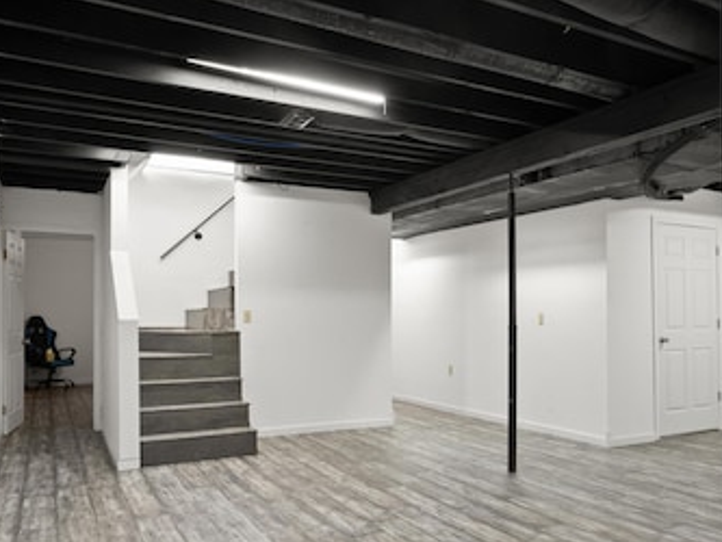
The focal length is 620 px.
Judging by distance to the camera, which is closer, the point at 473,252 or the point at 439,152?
the point at 439,152

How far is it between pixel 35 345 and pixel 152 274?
4257 millimetres

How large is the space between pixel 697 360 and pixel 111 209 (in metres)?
6.02

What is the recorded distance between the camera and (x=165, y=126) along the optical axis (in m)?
4.58

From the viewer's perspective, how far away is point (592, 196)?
6.04 m

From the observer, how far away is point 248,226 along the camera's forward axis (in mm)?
6361

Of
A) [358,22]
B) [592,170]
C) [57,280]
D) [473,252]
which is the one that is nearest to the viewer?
[358,22]

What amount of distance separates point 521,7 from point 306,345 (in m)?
4.45

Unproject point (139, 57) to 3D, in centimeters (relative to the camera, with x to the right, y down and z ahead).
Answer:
(-117, -113, 351)

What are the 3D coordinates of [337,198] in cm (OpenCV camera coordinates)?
(-24, -77, 681)

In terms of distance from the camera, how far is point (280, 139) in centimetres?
497

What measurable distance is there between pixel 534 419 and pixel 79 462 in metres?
4.50

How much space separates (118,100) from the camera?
3.85 meters

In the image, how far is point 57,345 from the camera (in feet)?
35.5

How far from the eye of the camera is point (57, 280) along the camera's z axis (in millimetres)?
10998

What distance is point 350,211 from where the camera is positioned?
22.6 ft

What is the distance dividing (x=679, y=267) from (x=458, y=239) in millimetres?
2781

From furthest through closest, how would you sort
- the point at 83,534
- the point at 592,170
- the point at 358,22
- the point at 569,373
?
the point at 569,373, the point at 592,170, the point at 83,534, the point at 358,22

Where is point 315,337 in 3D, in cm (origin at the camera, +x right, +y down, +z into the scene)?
(-47, 72, 659)

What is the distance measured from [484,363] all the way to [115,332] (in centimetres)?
419

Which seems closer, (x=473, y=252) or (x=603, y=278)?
(x=603, y=278)

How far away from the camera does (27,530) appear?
3.61 meters

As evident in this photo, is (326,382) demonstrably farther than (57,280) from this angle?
No
